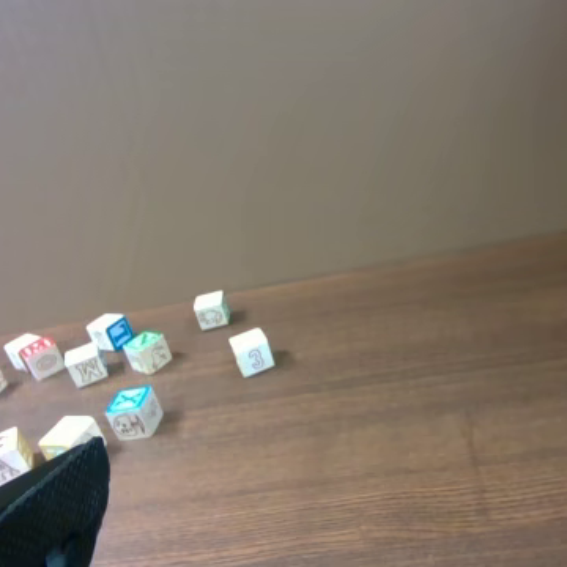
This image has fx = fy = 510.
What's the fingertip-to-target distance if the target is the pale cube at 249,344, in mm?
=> About 373 millimeters from the pale cube at 249,344.
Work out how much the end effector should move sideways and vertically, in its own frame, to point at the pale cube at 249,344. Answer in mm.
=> Go 95 millimeters to the left and 168 millimeters down.
